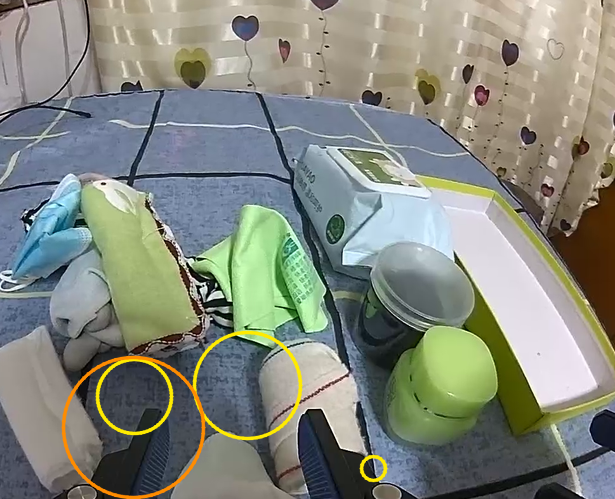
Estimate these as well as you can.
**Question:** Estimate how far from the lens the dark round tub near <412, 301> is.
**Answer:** Close to 22.3 cm.

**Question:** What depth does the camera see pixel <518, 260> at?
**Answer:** 40.5 cm.

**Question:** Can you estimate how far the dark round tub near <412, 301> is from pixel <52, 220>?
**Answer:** 21.2 cm or so.

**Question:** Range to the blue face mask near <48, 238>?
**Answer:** 18.3 cm from the camera.

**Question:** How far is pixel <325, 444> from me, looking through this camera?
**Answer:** Its depth is about 9.4 cm.

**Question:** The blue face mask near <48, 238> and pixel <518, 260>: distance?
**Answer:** Around 44.6 cm.

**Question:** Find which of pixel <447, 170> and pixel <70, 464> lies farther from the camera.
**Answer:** Pixel <447, 170> is deeper.

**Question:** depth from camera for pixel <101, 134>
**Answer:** About 44.0 cm from the camera.

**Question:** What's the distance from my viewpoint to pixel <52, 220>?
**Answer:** The camera is 18.6 cm from pixel <52, 220>.

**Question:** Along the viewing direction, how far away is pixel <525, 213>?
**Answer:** 47.7 cm, roughly.

